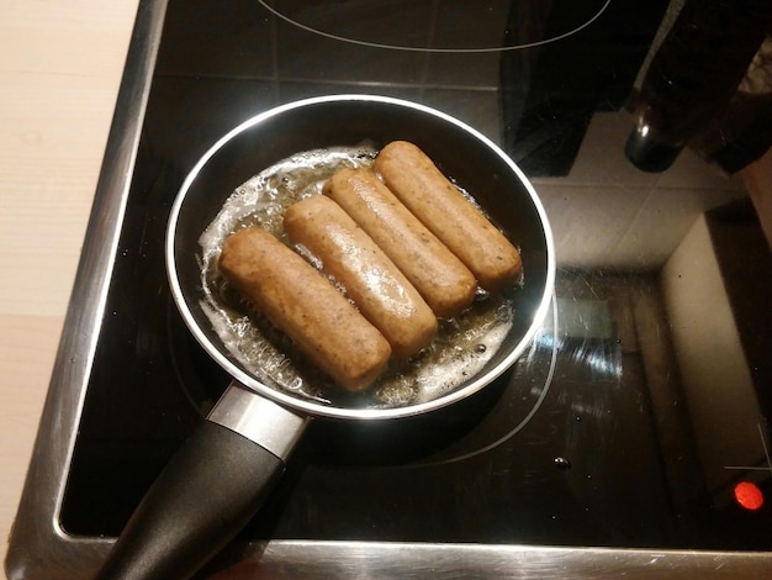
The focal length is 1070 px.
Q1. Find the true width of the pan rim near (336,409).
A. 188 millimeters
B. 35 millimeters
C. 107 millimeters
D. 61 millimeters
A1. A

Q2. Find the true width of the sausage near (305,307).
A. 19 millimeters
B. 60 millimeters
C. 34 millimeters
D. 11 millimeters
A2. C

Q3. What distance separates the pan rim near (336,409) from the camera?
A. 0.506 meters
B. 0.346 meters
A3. A

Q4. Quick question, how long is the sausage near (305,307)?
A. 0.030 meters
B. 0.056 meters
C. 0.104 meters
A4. C

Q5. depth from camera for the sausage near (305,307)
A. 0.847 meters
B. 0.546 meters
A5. B

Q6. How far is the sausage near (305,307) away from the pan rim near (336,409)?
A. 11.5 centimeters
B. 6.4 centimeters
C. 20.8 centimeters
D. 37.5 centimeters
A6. B

